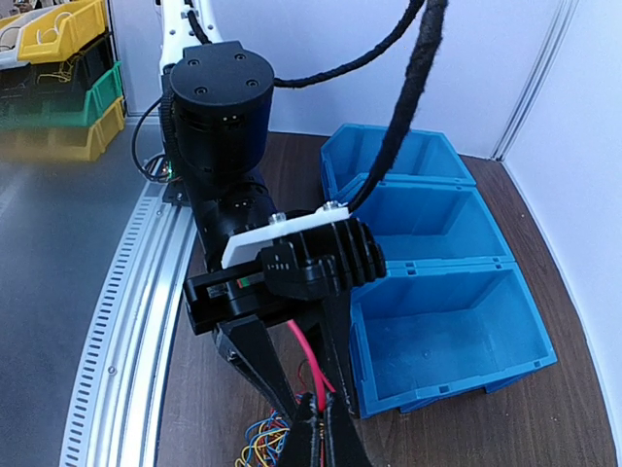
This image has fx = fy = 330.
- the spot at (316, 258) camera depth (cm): 10.9
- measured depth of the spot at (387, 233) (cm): 55.0
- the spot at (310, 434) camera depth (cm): 6.8
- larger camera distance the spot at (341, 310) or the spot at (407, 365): spot at (407, 365)
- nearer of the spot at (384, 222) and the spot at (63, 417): spot at (63, 417)
